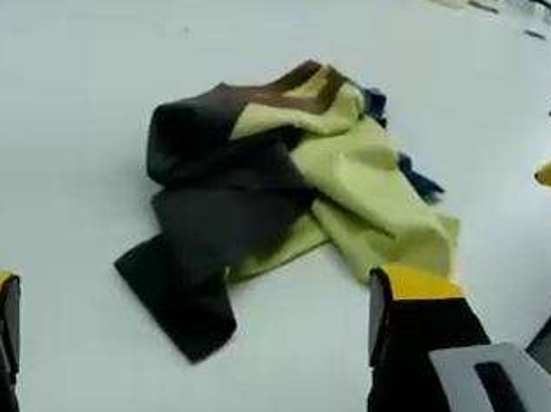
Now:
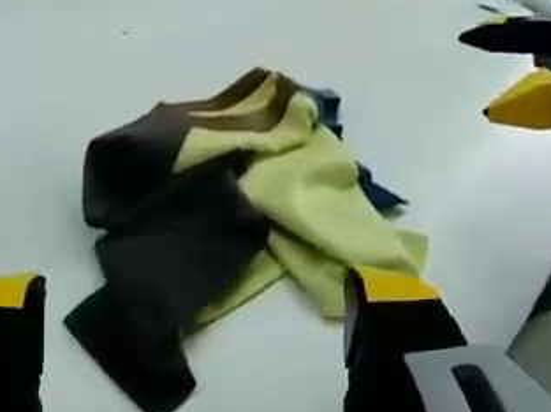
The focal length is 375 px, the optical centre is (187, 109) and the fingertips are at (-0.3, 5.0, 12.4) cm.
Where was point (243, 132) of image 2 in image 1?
[296, 111]
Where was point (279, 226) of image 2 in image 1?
[323, 195]
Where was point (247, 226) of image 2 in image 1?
[294, 191]
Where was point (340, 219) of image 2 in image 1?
[381, 194]
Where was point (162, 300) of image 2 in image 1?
[213, 245]
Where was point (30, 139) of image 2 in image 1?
[93, 112]
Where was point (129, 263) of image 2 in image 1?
[183, 215]
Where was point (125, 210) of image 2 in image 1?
[186, 167]
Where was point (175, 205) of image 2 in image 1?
[230, 167]
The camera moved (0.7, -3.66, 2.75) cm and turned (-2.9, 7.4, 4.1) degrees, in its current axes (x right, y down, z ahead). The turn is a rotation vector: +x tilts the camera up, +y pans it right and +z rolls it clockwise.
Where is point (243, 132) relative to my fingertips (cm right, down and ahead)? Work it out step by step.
In image 1: (296, 111)
Lens distortion: small
Without the rotation = (296, 111) rotated by (2.9, -7.4, -4.1) degrees = (244, 86)
Disparity in y = 86 - 132 = -46 px
Pixels from centre = 86 - 109 = -23 px
Depth = (focal length * move down - pixels from centre * move ahead) / disparity = (375 * (-3.66) - (-23) * 2.75) / (-46) = (-1372.5 - (-63.25)) / (-46) = -1309.25 / (-46) = 28.5 cm
Right of the camera = (x - centre x) * depth / focal length = (243 - 187) * 28.5 / 375 = 4.3 cm
Down from the camera = (y - centre y) * depth / focal length = (132 - 109) * 28.5 / 375 = 1.7 cm
From the fingertips = (right, down, depth) - fingertips = (4.3, 1.7, 28.5) - (-0.3, 5.0, 12.4) = (4.6, -3.3, 16.1) cm
Would the fingertips close on that exact spot? no
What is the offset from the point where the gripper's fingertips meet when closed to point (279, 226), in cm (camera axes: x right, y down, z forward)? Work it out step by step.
In image 1: (323, 195)
Lens distortion: small
Without the rotation = (323, 195) rotated by (2.9, -7.4, -4.1) degrees = (274, 165)
Disparity in y = 165 - 226 = -61 px
Pixels from centre = 165 - 109 = 56 px
Depth = (focal length * move down - pixels from centre * move ahead) / disparity = (375 * (-3.66) - 56 * 2.75) / (-61) = (-1372.5 - 154) / (-61) = -1526.5 / (-61) = 25.0 cm
Right of the camera ~ 6.4 cm
Down from the camera ~ 8.2 cm
From the fingertips = (right, down, depth) - fingertips = (6.4, 8.2, 25.0) - (-0.3, 5.0, 12.4) = (6.7, 3.2, 12.6) cm
Would the fingertips close on that exact spot? no
